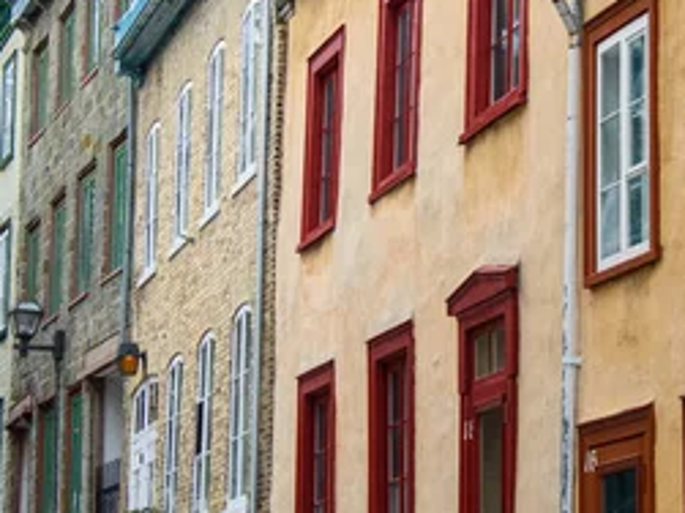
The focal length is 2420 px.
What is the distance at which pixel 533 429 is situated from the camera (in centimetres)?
1495

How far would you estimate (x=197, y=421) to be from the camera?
23602 millimetres

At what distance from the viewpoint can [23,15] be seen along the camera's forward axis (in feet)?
114

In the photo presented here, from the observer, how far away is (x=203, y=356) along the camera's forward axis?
929 inches

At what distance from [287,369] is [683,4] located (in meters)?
8.12

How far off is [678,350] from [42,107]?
2219cm

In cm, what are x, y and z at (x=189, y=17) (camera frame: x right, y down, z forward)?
(-160, -251, 2556)

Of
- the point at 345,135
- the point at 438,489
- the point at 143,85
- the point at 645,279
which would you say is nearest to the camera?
the point at 645,279

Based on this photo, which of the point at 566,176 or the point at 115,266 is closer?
the point at 566,176

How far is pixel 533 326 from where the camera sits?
49.4 ft

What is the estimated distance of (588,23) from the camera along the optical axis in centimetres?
1461

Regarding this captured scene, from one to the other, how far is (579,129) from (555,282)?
38.0 inches

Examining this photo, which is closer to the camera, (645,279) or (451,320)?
(645,279)

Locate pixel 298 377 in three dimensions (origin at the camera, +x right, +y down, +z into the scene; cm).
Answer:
(-36, 101, 2031)

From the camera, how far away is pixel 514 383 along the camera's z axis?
15.4 meters

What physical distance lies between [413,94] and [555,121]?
327cm

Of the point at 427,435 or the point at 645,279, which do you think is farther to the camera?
the point at 427,435

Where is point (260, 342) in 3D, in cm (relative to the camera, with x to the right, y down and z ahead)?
(-71, 75, 2126)

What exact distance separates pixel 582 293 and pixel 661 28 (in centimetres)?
173

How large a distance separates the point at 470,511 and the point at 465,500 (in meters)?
0.08

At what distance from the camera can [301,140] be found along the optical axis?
20.8 meters

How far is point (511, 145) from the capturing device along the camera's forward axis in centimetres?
1572

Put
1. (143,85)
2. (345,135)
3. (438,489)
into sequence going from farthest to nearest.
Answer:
(143,85) → (345,135) → (438,489)
